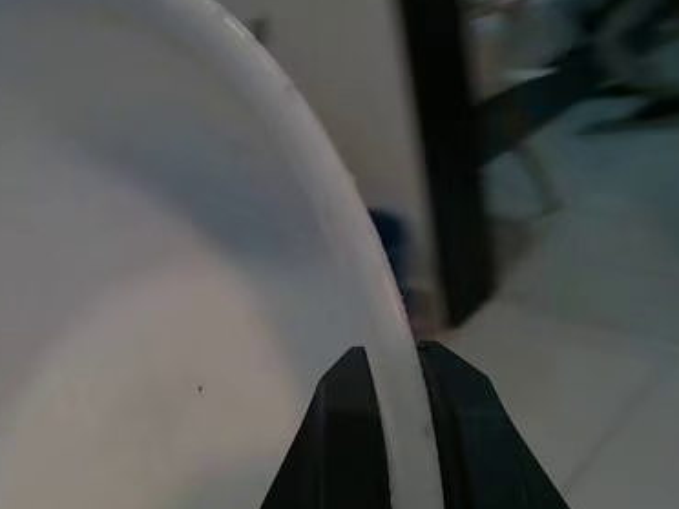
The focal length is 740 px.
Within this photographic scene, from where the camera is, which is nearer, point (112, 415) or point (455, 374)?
point (455, 374)

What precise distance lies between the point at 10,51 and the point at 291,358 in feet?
0.210

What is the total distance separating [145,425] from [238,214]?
0.146 ft

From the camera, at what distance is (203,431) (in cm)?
12.1

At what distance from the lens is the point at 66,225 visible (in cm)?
13.1

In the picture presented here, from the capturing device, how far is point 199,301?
12.2 cm

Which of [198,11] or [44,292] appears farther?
[44,292]

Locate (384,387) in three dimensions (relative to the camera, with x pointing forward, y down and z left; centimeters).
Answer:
(7.3, 1.3, -0.4)

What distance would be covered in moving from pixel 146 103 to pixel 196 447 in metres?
0.057

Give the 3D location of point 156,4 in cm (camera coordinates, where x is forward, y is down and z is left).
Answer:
(8.5, -2.9, 2.1)

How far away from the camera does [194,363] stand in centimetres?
12.2

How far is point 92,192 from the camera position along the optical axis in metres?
0.126

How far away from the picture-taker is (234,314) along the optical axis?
11.7 centimetres

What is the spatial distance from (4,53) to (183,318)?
50 millimetres

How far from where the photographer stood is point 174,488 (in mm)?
124

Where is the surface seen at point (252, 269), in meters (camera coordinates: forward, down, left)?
(0.113, 0.002, 0.013)

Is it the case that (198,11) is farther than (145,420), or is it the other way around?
(145,420)

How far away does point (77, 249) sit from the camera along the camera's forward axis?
0.431ft

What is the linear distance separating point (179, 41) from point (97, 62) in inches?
1.01

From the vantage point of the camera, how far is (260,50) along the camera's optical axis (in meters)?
0.080

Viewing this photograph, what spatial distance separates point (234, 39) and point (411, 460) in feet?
0.157
